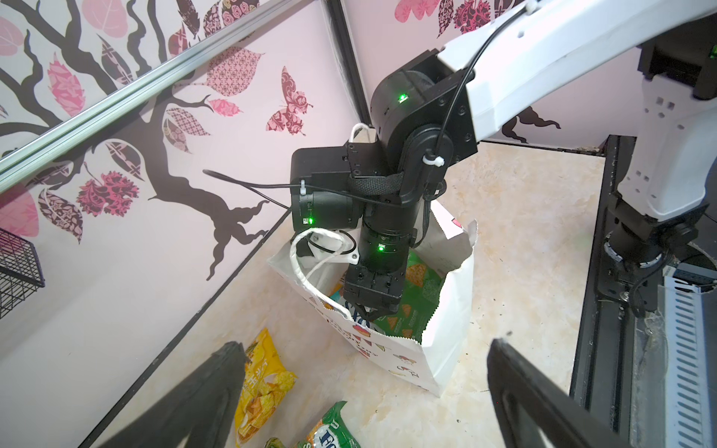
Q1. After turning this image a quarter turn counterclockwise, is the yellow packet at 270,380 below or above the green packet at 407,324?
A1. below

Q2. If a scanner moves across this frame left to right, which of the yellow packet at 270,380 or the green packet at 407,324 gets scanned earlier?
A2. the yellow packet

